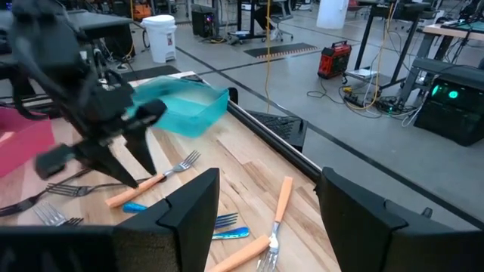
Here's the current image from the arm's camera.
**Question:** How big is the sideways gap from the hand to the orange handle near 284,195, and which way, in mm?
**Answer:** Right: 64 millimeters

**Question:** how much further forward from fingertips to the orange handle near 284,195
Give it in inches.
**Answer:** 11.6 inches

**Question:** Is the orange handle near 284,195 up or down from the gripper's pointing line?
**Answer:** Down

